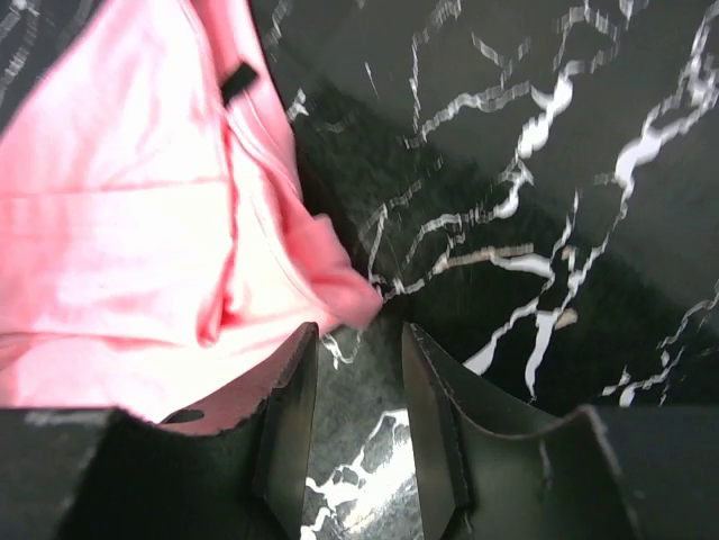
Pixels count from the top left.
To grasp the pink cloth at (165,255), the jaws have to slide left.
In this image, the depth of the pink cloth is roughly twenty-one centimetres.
